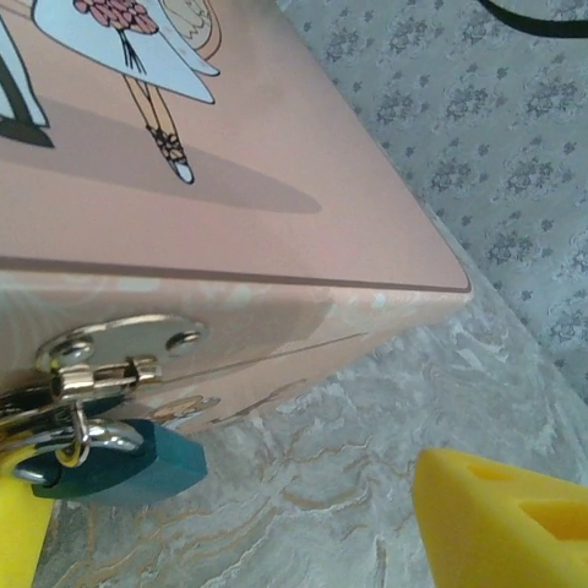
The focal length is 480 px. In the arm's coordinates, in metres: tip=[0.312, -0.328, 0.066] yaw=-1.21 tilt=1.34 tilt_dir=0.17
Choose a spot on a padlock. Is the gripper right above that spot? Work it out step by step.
Padlock: pixel (123, 477)
Where the gripper would land: (112, 546)
Error right in the image ≈ -0.023 m (as if seen from straight overhead; perspective puts the point's pixel right of the landing spot)
Error up in the image ≈ -0.008 m (as if seen from straight overhead; perspective puts the point's pixel above the landing spot)
Image right, in the arm's axes = (cos(yaw), sin(yaw)) = (cos(-1.21), sin(-1.21)) = (0.353, -0.936)
Image up, in the arm's axes = (-sin(yaw), cos(yaw)) = (0.936, 0.353)
Move = error right × image right + error up × image up = -0.023 × (0.353, -0.936) + (-0.008) × (0.936, 0.353) = (-0.016, 0.019) m
Target = tip + move = (0.312, -0.328) + (-0.016, 0.019) = (0.296, -0.309) m
Length of the move = √((-0.016)² + 0.019²) = 0.025 m
Lined up (within 0.02 m)? 0.025 ≥ 0.02, so no
